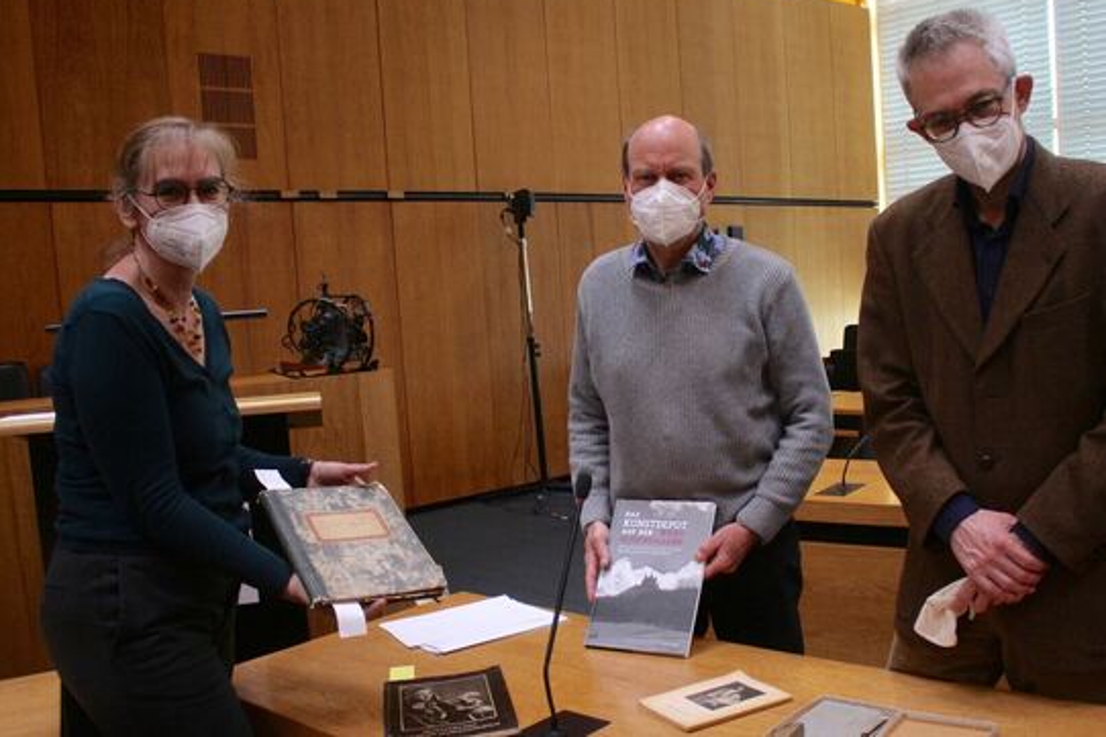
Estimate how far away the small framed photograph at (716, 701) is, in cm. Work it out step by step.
Edges: (640, 704), (791, 696)
True span ~ 22.9 cm
Span in the image = sqrt((791 - 640)**2 + (704 - 696)**2) = 151 px
Focal length ~ 1050 px
Distance from the camera = focal length * true span / span in the image = 1050 * 22.9 / 151 = 159.2 cm
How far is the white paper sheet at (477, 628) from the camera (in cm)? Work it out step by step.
Edges: (400, 643), (548, 610)
True span ~ 30.3 cm
Span in the image = sqrt((548 - 400)**2 + (643 - 610)**2) = 152 px
Distance from the camera = focal length * true span / span in the image = 1050 * 30.3 / 152 = 209.3 cm
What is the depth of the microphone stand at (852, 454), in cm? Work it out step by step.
Edges: (865, 434), (822, 495)
True span ~ 24.4 cm
Span in the image = sqrt((865 - 822)**2 + (495 - 434)**2) = 75 px
Distance from the camera = focal length * true span / span in the image = 1050 * 24.4 / 75 = 341.6 cm
